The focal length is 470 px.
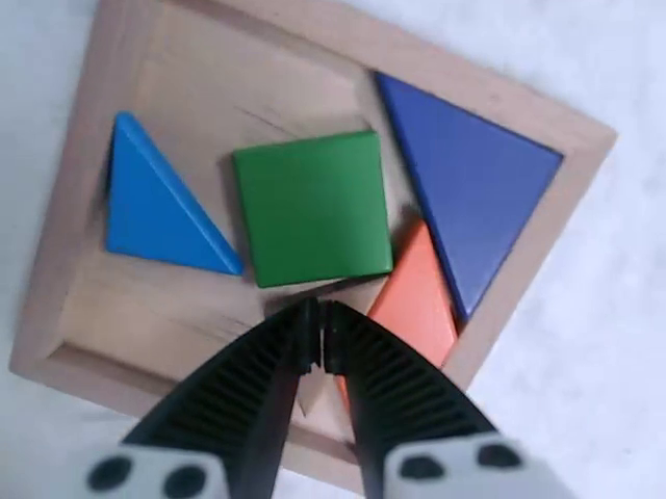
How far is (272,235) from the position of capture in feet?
0.38

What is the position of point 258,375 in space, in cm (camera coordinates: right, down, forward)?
(-1.8, 2.6, 9.7)

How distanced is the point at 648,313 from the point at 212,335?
120 millimetres

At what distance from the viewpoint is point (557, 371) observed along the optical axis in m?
0.14

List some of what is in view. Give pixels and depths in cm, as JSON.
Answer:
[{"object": "green square", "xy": [312, 207], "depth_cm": 11.3}, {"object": "large dark blue triangle", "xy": [468, 178], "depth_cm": 11.0}, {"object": "square wooden tray", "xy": [84, 261], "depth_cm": 12.5}, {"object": "light blue triangle", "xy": [156, 207], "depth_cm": 11.5}]

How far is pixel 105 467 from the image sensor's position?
2.82 inches

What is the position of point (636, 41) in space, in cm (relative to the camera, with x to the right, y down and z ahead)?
(6.8, -4.9, 10.9)

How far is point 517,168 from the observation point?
109 millimetres

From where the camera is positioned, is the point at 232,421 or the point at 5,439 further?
the point at 5,439

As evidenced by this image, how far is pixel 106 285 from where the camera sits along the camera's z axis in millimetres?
127

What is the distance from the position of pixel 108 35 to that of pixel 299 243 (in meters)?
0.07

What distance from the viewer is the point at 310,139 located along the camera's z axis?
10.9 cm

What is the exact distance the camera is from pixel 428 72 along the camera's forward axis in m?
0.10

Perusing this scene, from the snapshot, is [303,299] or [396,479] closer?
[396,479]

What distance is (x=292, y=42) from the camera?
108 mm

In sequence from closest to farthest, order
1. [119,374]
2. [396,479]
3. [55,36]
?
1. [396,479]
2. [55,36]
3. [119,374]

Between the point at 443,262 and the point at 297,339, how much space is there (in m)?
0.04
